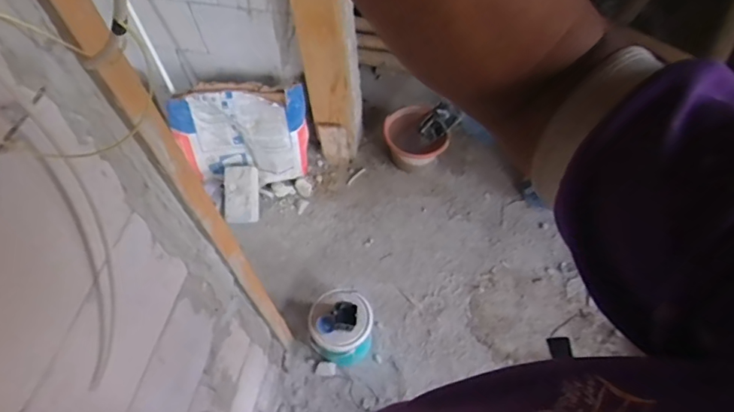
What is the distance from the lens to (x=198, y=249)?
799 mm

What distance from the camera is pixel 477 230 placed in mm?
1599

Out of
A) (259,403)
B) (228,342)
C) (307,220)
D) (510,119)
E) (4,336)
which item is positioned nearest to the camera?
(510,119)

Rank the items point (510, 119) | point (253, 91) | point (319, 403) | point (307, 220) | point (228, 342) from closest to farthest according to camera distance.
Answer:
point (510, 119) < point (228, 342) < point (319, 403) < point (253, 91) < point (307, 220)

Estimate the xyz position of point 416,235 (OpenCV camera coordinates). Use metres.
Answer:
(0.163, 0.098, 1.631)

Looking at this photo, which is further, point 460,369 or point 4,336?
point 460,369

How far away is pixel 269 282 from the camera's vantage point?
5.231 feet

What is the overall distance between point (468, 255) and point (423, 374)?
0.41 meters

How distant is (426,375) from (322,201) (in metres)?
0.68

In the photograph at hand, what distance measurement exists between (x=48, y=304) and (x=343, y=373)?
101.4 centimetres

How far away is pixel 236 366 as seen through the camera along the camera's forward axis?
3.342 ft

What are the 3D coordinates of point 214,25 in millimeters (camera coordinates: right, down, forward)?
(-463, -550, 1498)

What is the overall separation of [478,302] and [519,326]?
13.1 cm

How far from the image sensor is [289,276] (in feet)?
5.23

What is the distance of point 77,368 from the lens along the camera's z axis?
1.858 feet

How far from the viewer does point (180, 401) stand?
82.3 centimetres

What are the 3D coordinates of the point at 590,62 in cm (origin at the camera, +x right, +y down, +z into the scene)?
(10.8, -6.9, 23.8)

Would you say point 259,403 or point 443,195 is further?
point 443,195

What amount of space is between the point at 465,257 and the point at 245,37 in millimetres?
971

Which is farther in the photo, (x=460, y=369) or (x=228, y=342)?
(x=460, y=369)

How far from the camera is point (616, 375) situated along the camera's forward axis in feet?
0.84

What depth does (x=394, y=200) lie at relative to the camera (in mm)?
1679

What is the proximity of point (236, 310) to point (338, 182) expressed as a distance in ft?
2.91
